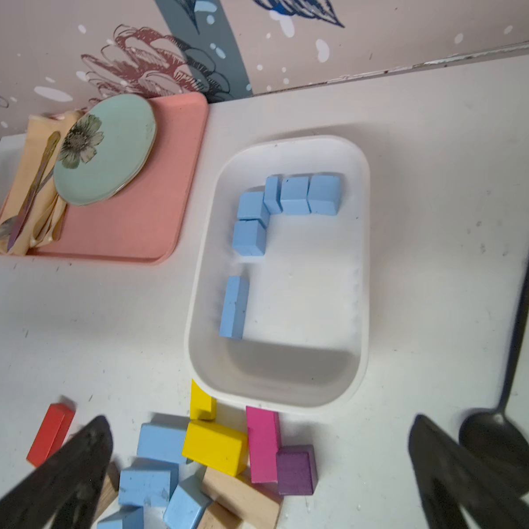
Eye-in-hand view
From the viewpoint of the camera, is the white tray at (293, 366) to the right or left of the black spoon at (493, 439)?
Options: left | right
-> left
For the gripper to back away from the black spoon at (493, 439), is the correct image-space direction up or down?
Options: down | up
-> up
